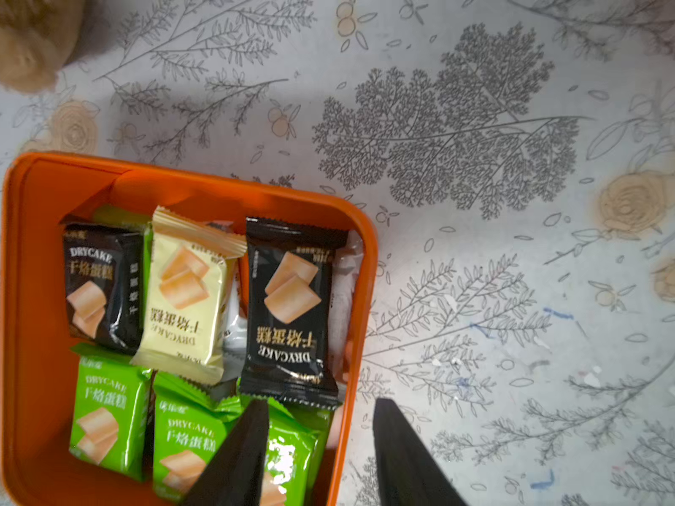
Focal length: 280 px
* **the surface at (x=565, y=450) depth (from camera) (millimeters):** 157
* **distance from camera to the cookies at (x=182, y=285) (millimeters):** 147
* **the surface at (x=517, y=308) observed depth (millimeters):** 154
